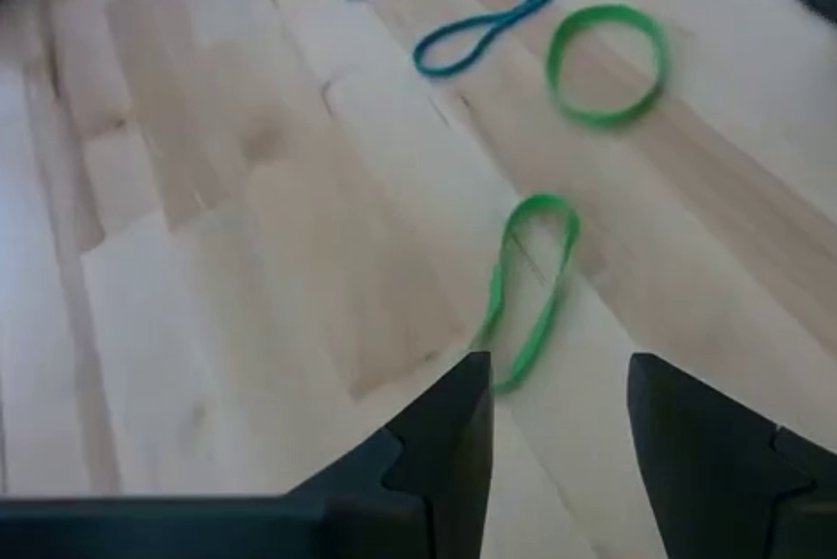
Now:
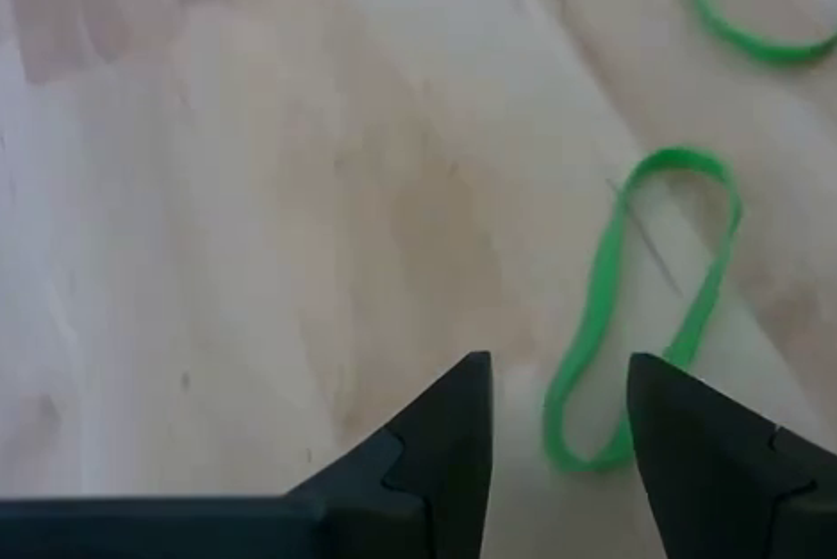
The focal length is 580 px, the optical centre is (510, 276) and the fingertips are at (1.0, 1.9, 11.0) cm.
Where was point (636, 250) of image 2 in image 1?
[518, 261]
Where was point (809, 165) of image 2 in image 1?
[629, 187]
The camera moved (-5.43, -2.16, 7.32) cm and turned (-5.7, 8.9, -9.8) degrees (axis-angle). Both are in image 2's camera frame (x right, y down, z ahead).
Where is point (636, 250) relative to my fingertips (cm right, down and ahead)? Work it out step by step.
Same point in image 1: (518, 261)
Lens distortion: small
With the camera's turn undone = (518, 261) rotated by (5.7, -8.9, 9.8) degrees = (435, 196)
Shift in x = 435 - 636 = -201 px
Pixels from centre = 435 - 510 = -75 px
Depth = (focal length × move right - pixels from centre × move ahead) / shift = (580 × (-5.43) - (-75) × 7.32) / (-201) = (-3149.4 - (-549)) / (-201) = -2600.4 / (-201) = 12.9 cm
Right of the camera = (x - centre x) × depth / focal length = (636 - 510) × 12.9 / 580 = 2.8 cm
Down from the camera = (y - centre y) × depth / focal length = (250 - 276) × 12.9 / 580 = -0.6 cm
Offset = (right, down, depth) - fingertips = (2.8, -0.6, 12.9) - (1.0, 1.9, 11.0) = (1.8, -2.5, 1.9) cm
Between the fingers? no
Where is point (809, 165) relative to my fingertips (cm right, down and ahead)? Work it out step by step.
Same point in image 1: (629, 187)
Lens distortion: small
With the camera's turn undone = (629, 187) rotated by (5.7, -8.9, 9.8) degrees = (557, 144)
Shift in x = 557 - 809 = -252 px
Pixels from centre = 557 - 510 = 47 px
Depth = (focal length × move right - pixels from centre × move ahead) / shift = (580 × (-5.43) - 47 × 7.32) / (-252) = (-3149.4 - 344.04) / (-252) = -3493.44 / (-252) = 13.9 cm
Right of the camera = (x - centre x) × depth / focal length = (809 - 510) × 13.9 / 580 = 7.2 cm
Down from the camera = (y - centre y) × depth / focal length = (165 - 276) × 13.9 / 580 = -2.7 cm
Offset = (right, down, depth) - fingertips = (7.2, -2.7, 13.9) - (1.0, 1.9, 11.0) = (6.2, -4.6, 2.9) cm
Between the fingers? no
